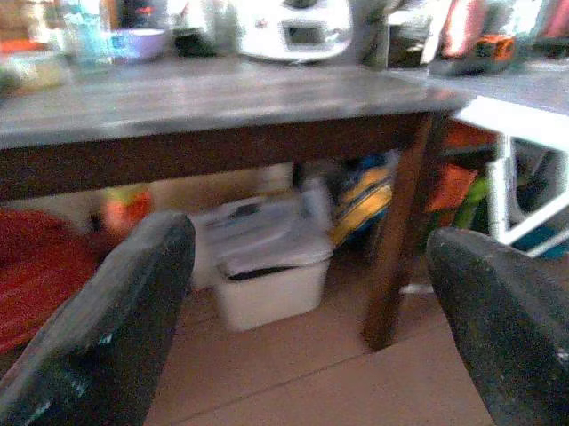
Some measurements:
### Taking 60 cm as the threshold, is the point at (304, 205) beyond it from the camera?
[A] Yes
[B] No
[A] Yes

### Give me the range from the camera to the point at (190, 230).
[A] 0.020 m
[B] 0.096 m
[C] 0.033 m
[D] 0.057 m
[B] 0.096 m

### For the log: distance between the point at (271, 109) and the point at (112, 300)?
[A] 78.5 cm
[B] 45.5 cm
[B] 45.5 cm

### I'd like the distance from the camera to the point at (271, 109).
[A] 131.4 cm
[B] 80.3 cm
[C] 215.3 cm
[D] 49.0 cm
[D] 49.0 cm

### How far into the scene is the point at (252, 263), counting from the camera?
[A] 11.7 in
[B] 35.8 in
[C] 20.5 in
[B] 35.8 in

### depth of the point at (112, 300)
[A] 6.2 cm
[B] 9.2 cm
[A] 6.2 cm

